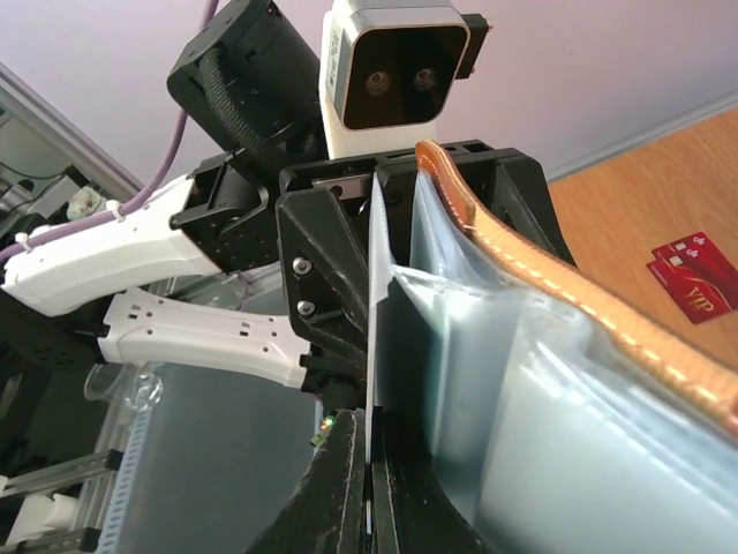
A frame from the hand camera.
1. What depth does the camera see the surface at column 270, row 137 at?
0.237 meters
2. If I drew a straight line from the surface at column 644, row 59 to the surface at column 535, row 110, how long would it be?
0.142 meters
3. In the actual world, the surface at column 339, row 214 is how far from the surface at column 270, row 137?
0.099 meters
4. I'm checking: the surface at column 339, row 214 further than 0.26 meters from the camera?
nope
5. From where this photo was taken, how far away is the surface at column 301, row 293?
0.183 meters
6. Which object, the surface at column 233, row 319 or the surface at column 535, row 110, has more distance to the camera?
the surface at column 535, row 110
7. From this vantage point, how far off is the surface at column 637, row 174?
0.568 meters
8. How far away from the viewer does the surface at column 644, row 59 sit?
0.582 meters
